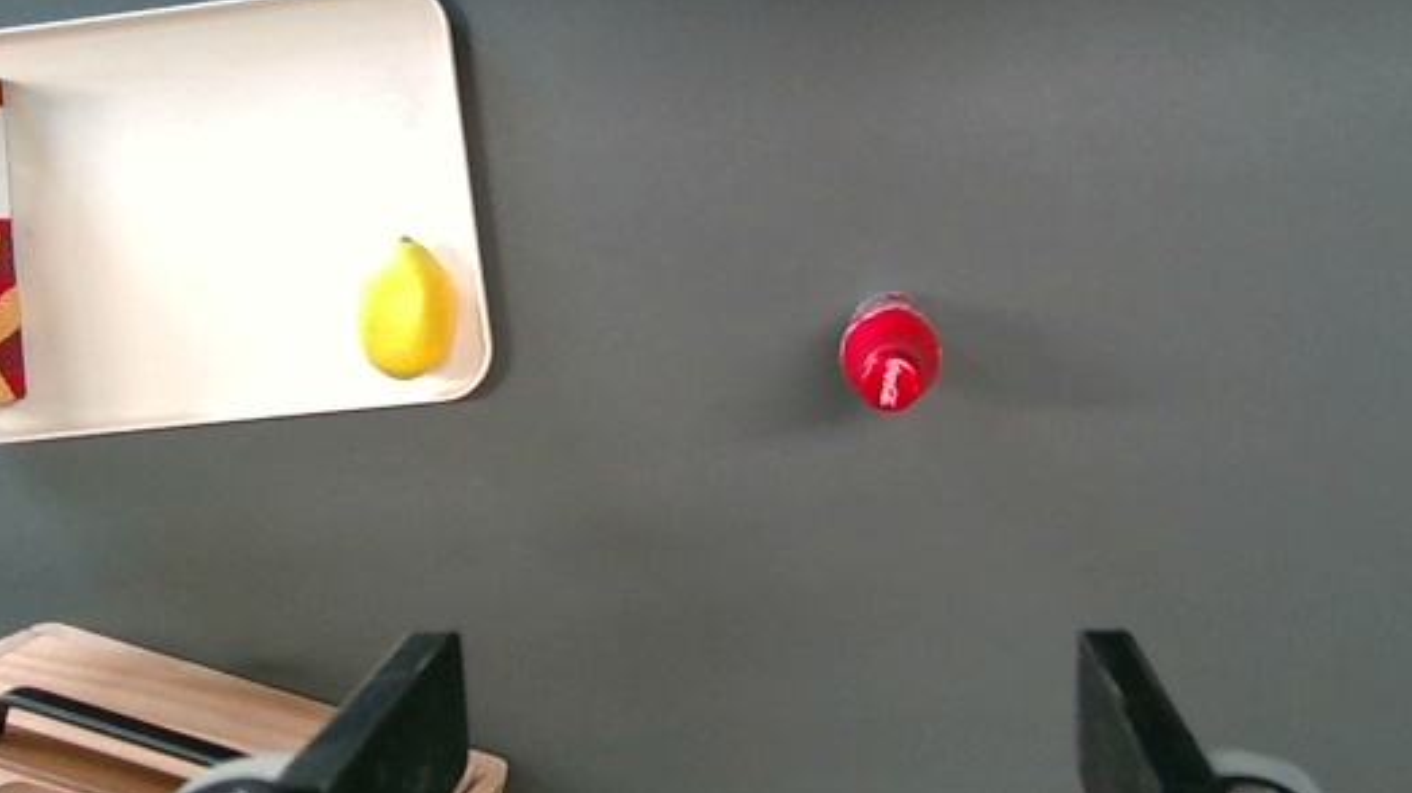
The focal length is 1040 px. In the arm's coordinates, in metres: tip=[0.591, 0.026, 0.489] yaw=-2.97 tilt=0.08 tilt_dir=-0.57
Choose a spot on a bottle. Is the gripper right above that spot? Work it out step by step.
Bottle: at (886, 351)
Spot straight below the gripper: (854, 343)
Gap right in the picture ~ 0.016 m
Gap up in the picture ~ -0.002 m
Picture right, in the arm's axes = (cos(yaw), sin(yaw)) = (cos(-2.97), sin(-2.97)) = (-0.985, -0.171)
Picture up, in the arm's axes = (-sin(yaw), cos(yaw)) = (0.171, -0.985)
Move = gap right * picture right + gap up * picture up = 0.016 * (-0.985, -0.171) + (-0.002) * (0.171, -0.985) = (-0.016, -0.001) m
New position = tip + move = (0.591, 0.026) + (-0.016, -0.001) = (0.575, 0.025) m
Distance to move = sqrt((-0.016)**2 + (-0.001)**2) = 0.016 m
Lined up (within 0.02 m)? 0.016 < 0.02, so yes
